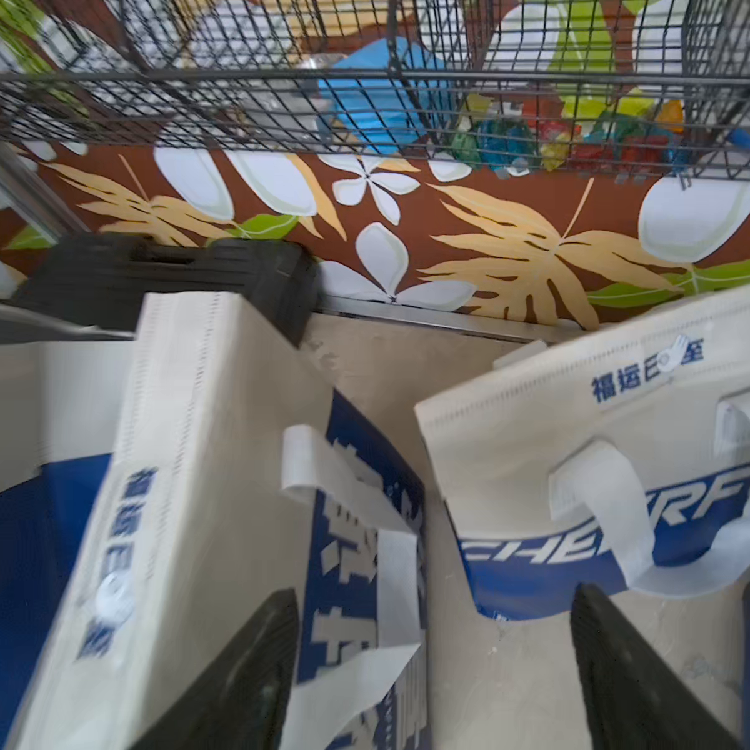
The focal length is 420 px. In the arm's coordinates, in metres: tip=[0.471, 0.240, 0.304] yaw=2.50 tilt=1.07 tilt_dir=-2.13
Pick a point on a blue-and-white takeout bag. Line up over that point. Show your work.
Blue-and-white takeout bag: pixel (624, 454)
Going straight down, the gripper lands at: (485, 662)
Gap right in the picture ≈ 0.071 m
Gap up in the picture ≈ 0.064 m
Picture right, in the arm's axes = (cos(yaw), sin(yaw)) = (cos(2.50), sin(2.50)) = (-0.801, 0.598)
Picture up, in the arm's axes = (-sin(yaw), cos(yaw)) = (-0.598, -0.801)
Move = gap right · picture right + gap up · picture up = 0.071 · (-0.801, 0.598) + 0.064 · (-0.598, -0.801) = (-0.095, -0.009) m
Target = tip + move = (0.471, 0.240) + (-0.095, -0.009) = (0.376, 0.231) m
Length of the move = √((-0.095)² + (-0.009)²) = 0.095 m
Lined up before the move (within 0.02 m)? 0.095 ≥ 0.02, so no
